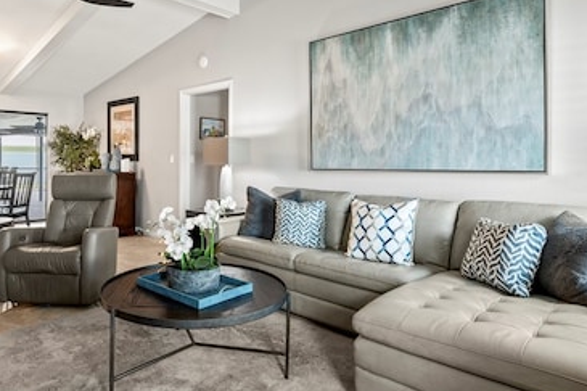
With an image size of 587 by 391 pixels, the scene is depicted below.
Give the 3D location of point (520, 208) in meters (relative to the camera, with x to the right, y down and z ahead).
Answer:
(1.40, 0.06, 3.08)

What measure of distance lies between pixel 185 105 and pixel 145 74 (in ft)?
3.43

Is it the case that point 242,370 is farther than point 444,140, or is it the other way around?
point 444,140

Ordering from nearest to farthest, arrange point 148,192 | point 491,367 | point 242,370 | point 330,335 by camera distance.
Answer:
point 491,367, point 242,370, point 330,335, point 148,192

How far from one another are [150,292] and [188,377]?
49 cm

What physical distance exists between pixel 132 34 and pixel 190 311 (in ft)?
14.7

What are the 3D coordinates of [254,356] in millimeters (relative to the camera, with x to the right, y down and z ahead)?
(-250, 933, 2700)

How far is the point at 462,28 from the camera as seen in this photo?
11.3 feet

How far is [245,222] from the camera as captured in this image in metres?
3.98

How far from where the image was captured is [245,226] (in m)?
3.97

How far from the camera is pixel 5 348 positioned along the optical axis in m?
2.56

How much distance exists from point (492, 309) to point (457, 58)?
78.0 inches

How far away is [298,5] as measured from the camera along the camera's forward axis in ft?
14.3

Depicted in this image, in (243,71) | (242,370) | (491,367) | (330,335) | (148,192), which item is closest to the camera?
(491,367)

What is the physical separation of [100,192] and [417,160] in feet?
8.94

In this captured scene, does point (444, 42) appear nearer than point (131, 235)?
Yes

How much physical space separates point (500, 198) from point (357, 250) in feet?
3.63

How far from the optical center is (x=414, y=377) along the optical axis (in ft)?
6.83

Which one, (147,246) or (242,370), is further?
(147,246)

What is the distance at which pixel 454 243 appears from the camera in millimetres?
3229

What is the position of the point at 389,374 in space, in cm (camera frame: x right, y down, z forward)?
(41, 78, 215)

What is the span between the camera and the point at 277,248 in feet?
11.6

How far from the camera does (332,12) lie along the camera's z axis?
4129 millimetres
